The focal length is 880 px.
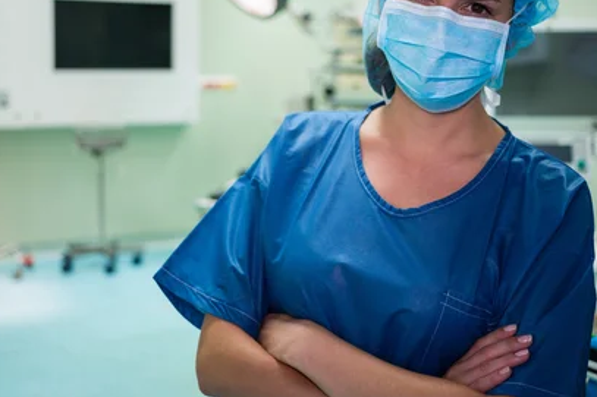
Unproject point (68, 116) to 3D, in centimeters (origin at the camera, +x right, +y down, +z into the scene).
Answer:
(-142, -51, 540)

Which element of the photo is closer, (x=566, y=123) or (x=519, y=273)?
(x=519, y=273)

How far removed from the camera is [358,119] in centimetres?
133

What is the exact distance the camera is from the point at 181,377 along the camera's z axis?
3658 mm

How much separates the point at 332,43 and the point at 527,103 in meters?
1.38

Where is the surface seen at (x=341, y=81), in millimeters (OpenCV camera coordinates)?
(225, -620, 4647)

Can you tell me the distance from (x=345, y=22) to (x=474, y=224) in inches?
139

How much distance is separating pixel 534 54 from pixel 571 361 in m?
2.75

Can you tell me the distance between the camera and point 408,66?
1238 millimetres

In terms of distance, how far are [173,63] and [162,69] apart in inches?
3.4

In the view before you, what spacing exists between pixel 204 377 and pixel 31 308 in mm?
3490

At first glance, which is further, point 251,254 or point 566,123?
point 566,123

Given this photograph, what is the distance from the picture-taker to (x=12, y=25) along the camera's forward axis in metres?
5.17

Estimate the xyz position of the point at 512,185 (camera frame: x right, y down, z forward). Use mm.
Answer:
(290, -18, 1199)

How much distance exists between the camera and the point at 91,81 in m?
5.44

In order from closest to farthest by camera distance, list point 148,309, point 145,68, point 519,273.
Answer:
point 519,273 → point 148,309 → point 145,68

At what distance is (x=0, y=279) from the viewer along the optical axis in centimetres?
501

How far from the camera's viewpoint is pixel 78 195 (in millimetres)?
5711

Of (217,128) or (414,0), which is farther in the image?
(217,128)

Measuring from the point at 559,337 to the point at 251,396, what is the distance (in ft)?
1.33

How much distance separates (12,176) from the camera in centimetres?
550

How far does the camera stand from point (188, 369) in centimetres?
374

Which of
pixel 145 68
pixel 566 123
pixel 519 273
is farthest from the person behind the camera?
pixel 145 68
